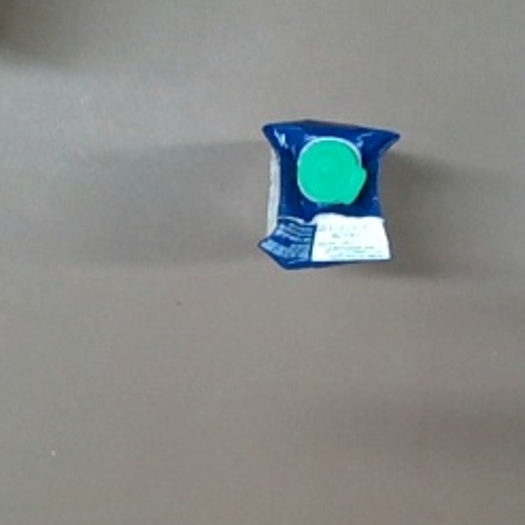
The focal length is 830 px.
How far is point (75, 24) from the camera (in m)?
0.585
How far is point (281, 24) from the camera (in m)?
0.582
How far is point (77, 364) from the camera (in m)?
0.631
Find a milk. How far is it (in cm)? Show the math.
Location: (332, 196)
Opposite edges: (326, 264), (331, 123)
Span in pixels = √((331 - 326)² + (264 - 123)²) = 141 px
Actual span ≈ 7.0 cm
Distance = focal length · actual span / span in pixels = 830 · 7.0 / 141 = 41.2 cm
